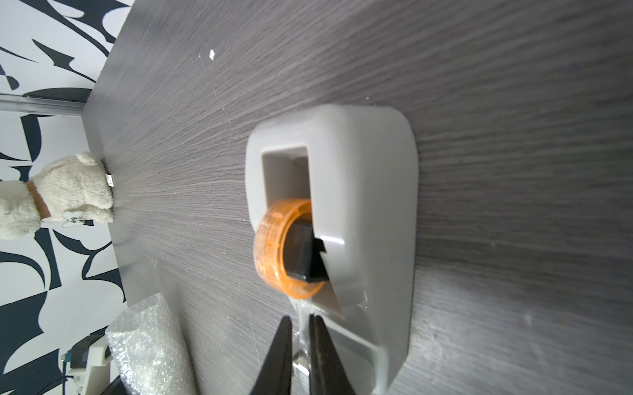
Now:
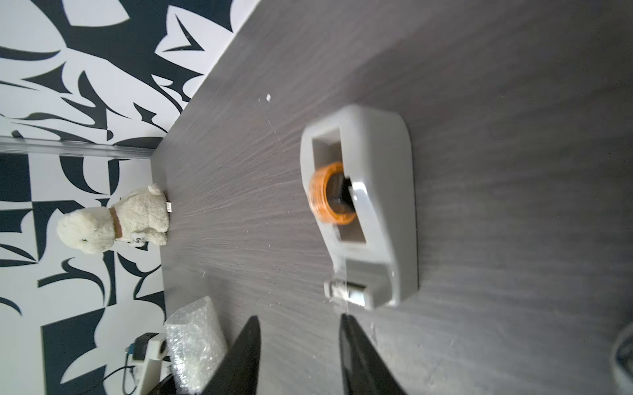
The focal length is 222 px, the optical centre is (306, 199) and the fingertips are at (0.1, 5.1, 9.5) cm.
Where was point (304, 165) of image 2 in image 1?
[251, 192]
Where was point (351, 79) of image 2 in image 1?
[330, 42]
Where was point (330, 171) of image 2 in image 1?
[290, 217]
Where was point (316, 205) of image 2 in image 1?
[266, 264]
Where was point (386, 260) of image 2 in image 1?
[371, 344]
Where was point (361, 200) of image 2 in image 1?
[338, 269]
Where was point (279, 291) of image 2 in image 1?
[237, 306]
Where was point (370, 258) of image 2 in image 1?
[348, 333]
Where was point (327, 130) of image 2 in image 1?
[286, 147]
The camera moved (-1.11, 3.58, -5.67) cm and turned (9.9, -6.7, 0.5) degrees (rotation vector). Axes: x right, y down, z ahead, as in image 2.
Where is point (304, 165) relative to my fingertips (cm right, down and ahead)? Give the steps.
Same point in image 1: (251, 192)
Lens distortion: small
Corrected for the turn = (251, 192) rotated by (-9.9, 6.7, -0.5) degrees = (278, 231)
Shift in y = 231 - 165 = 66 px
Pixels from centre = 231 - 199 = 32 px
Depth = (focal length * move down - pixels from centre * move ahead) / shift = (222 * 3.58 - 32 * (-5.67)) / 66 = (794.76 - (-181.44)) / 66 = 976.2 / 66 = 14.8 cm
Right of the camera ≈ -0.1 cm
Down from the camera ≈ -2.1 cm
Offset = (right, down, depth) - fingertips = (-0.1, -2.1, 14.8) - (0.1, 5.1, 9.5) = (-0.2, -7.2, 5.3) cm
Between the fingers? no
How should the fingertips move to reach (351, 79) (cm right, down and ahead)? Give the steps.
Same point in image 1: (330, 42)
Lens distortion: small, but non-square pixels can throw off triangulation
Estimated depth ≈ 18.0 cm
Right of the camera ≈ 3.7 cm
Down from the camera ≈ -9.1 cm
Offset = (right, down, depth) - fingertips = (3.7, -9.1, 18.0) - (0.1, 5.1, 9.5) = (3.6, -14.2, 8.5) cm
Between the fingers? no
